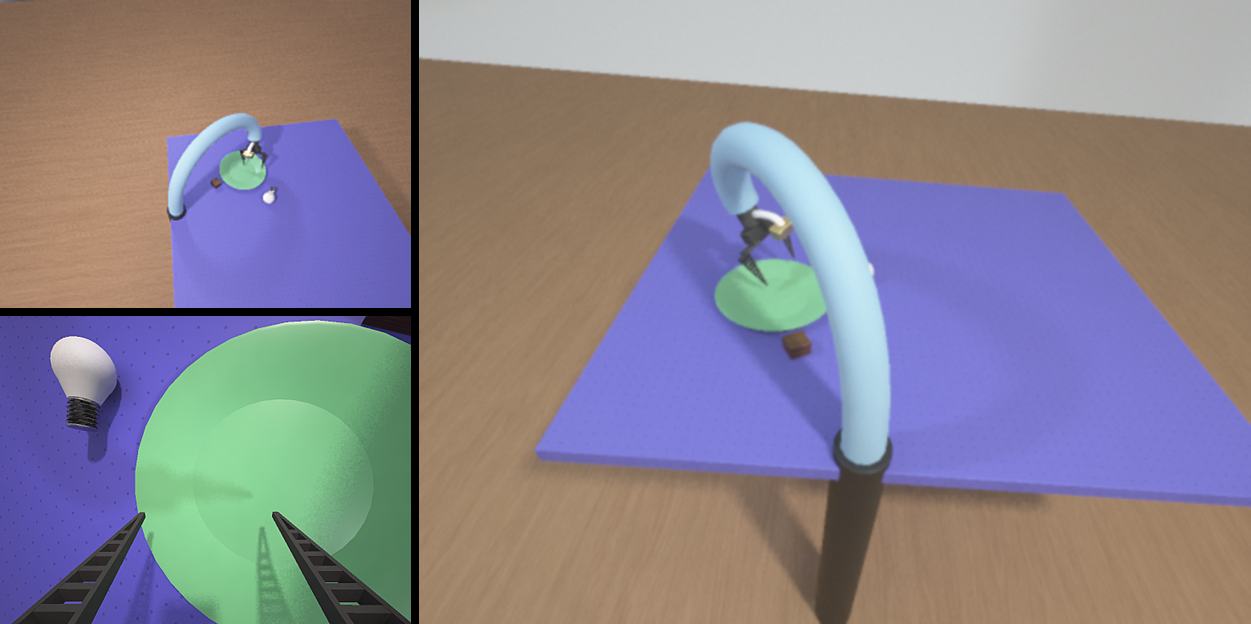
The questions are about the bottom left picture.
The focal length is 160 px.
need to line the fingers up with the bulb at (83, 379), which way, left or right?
It's left for the bulb at (83, 379).
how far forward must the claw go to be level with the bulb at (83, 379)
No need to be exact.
About 6 cm.
